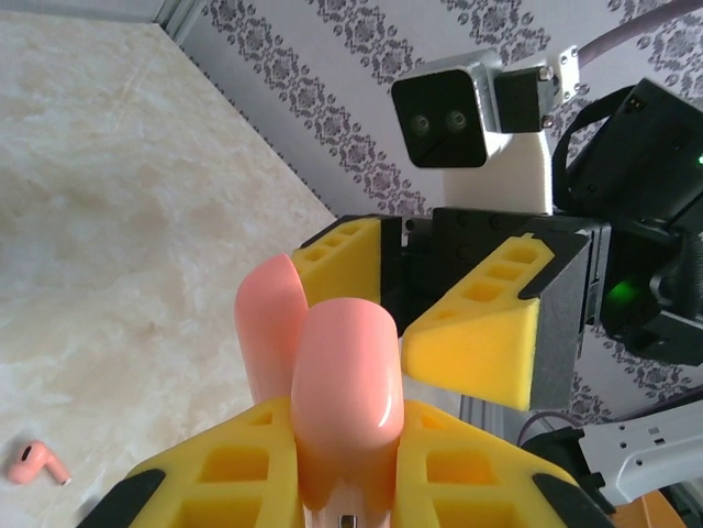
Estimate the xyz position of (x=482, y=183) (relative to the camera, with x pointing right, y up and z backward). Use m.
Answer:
(0.060, 0.036, -0.187)

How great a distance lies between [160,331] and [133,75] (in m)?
0.350

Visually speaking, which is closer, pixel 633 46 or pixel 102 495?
pixel 102 495

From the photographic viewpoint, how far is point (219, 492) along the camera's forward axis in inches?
2.35

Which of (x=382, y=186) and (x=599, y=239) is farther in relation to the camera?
(x=382, y=186)

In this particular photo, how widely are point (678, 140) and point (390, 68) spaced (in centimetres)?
51.3

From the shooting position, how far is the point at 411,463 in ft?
0.215

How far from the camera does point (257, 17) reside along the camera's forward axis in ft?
2.160

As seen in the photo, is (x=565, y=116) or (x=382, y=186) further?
(x=382, y=186)

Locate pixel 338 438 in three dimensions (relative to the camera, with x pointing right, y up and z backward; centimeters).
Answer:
(-0.1, -2.7, -6.9)

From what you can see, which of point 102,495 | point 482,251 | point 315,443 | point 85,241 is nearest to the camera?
point 315,443

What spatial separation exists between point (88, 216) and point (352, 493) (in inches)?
14.73

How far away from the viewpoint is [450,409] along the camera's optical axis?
1.956ft

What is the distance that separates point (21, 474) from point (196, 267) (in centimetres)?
21.9

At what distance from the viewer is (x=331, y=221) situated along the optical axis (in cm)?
66.2

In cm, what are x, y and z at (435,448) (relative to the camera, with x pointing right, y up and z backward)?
(1.5, -2.9, -7.0)

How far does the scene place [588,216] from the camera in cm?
21.1

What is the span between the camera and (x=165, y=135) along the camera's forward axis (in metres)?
0.501

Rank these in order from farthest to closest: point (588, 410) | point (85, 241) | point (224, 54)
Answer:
point (588, 410), point (224, 54), point (85, 241)

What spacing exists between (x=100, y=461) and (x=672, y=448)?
1.538ft

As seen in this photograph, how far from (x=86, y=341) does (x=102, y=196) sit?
14.8cm

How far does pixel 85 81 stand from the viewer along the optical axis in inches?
17.94

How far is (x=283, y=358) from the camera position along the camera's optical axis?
0.098 m
